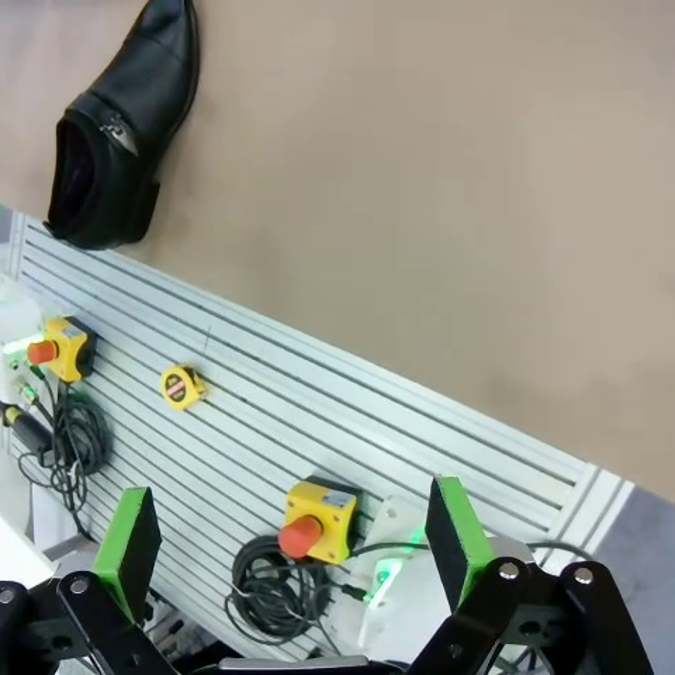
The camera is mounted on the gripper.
> A horizontal scan of the image sees the red button near column 301, row 535 before the yellow tape measure. At which edge, left or right, does the scan finish?
left
> A robot computes the horizontal offset from the shoe to the red button near column 301, row 535 in image pixels, with x increasing rightward. Is that offset negative or positive?
positive
> First claim: the shoe is nearer the camera than the yellow tape measure. Second claim: the yellow tape measure is nearer the camera than the shoe. Which is true, the second claim or the first claim?
the first claim
> If the yellow tape measure gets picked up only if it is not closer to the camera than the shoe, does the yellow tape measure get picked up?
yes
> If the goal is to get the yellow tape measure farther from the photo's vertical midline, should I tap its left or right side?
right
